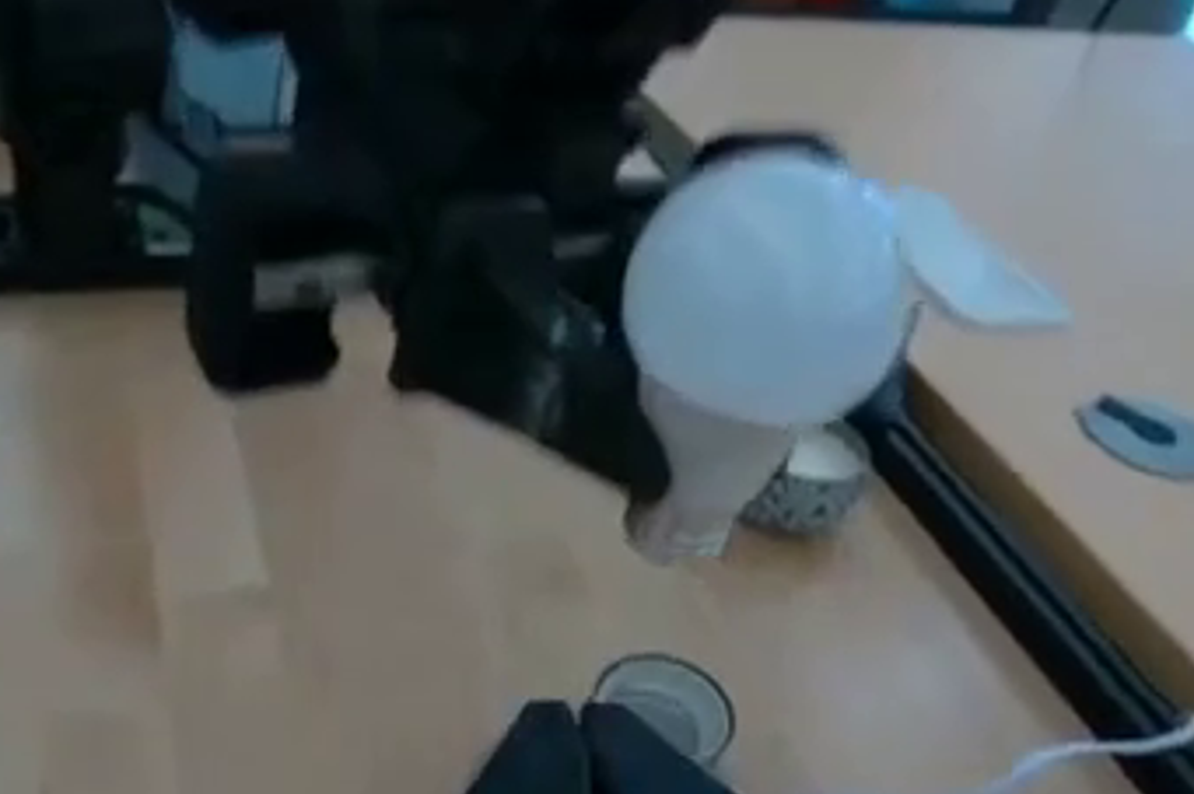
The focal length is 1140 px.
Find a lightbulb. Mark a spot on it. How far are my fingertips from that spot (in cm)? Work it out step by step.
Where the fingertips would meet: pixel (573, 737), depth ≈ 10.9 cm
Lightbulb: pixel (768, 299), depth ≈ 23.5 cm
Ahead = object depth - fingertip depth = 23.5 - 10.9 = 12.6 cm
Right of the fingertips ≈ 5.3 cm
Down from the fingertips ≈ -6.9 cm
Straight-line distance = √(ahead² + right² + down²) = √(12.6² + 5.3² + (-6.9)²) = 15.3 cm
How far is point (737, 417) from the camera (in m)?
0.24
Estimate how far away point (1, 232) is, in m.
0.59
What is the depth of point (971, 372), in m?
0.63
